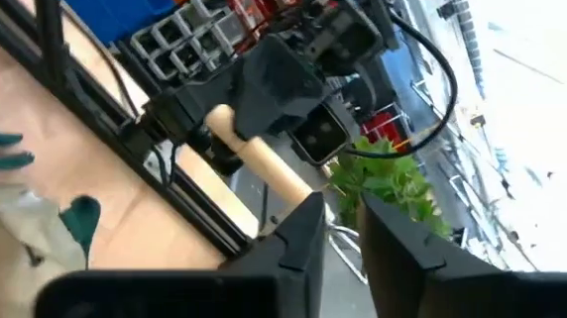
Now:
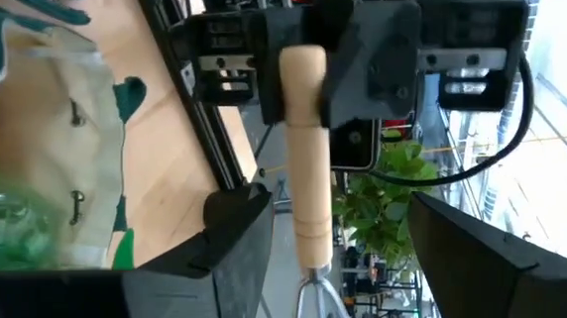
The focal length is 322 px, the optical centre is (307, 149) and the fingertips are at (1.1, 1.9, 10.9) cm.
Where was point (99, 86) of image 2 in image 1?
[47, 219]
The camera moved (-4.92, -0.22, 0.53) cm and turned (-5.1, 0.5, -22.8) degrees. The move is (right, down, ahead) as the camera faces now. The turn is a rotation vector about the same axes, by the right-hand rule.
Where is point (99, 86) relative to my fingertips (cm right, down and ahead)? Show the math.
In image 1: (47, 219)
Lens distortion: small
Without the rotation = (47, 219) rotated by (5.1, -0.5, 22.8) degrees = (41, 84)
Shift in x = 41 - 99 = -58 px
Pixels from centre = 41 - 307 = -266 px
Depth = (focal length * move right - pixels from centre * move ahead) / shift = (322 * (-4.92) - (-266) * 0.53) / (-58) = (-1584.24 - (-140.98)) / (-58) = -1443.26 / (-58) = 24.9 cm
Right of the camera ~ -16.3 cm
Down from the camera ~ -4.9 cm
Offset = (right, down, depth) - fingertips = (-16.3, -4.9, 24.9) - (1.1, 1.9, 10.9) = (-17.4, -6.8, 14.0) cm
Would closing now pinch that exact spot? no
